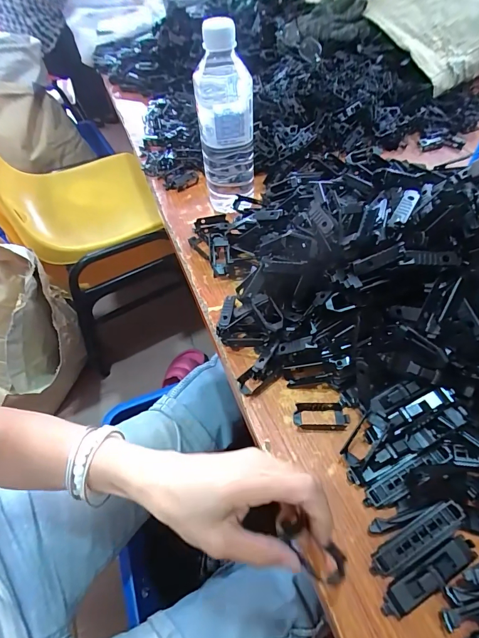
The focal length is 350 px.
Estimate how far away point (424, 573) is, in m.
0.244
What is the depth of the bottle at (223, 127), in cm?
42.8
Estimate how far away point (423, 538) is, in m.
0.259
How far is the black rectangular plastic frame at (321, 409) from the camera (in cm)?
32.8
